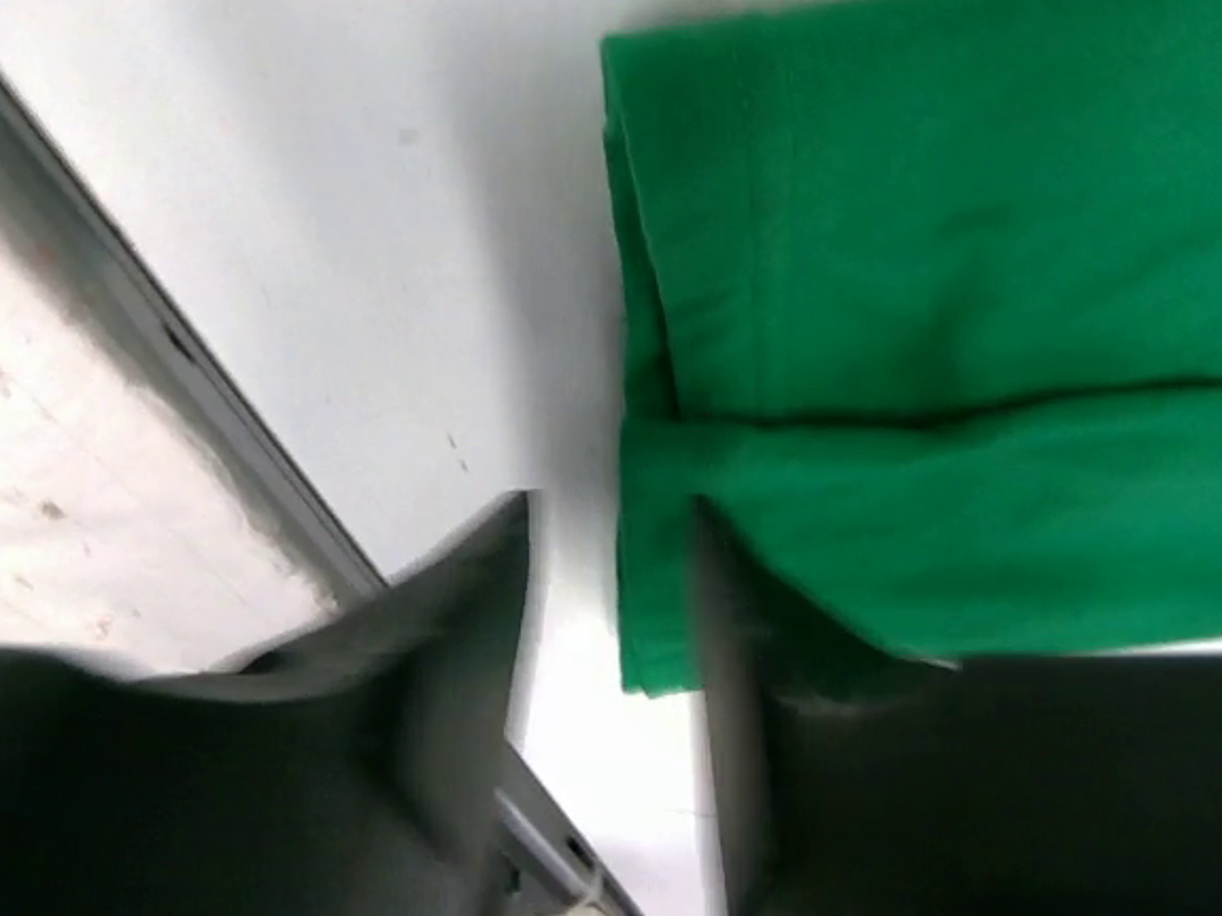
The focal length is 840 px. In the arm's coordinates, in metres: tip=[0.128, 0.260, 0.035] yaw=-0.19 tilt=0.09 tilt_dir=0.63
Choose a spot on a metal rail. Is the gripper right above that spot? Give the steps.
Metal rail: pixel (190, 366)
Going straight down, the gripper lands at: (607, 441)
Offset right in the image ~ -0.076 m
Offset up in the image ~ 0.015 m
Image right, in the arm's axes = (cos(yaw), sin(yaw)) = (cos(-0.19), sin(-0.19)) = (0.982, -0.189)
Image up, in the arm's axes = (-sin(yaw), cos(yaw)) = (0.189, 0.982)
Move = offset right * image right + offset up * image up = -0.076 * (0.982, -0.189) + 0.015 * (0.189, 0.982) = (-0.072, 0.029) m
Target = tip + move = (0.128, 0.260) + (-0.072, 0.029) = (0.056, 0.289) m
Length of the move = sqrt((-0.072)**2 + 0.029**2) = 0.078 m
Lined up (within 0.02 m)? 0.078 >= 0.02, so no
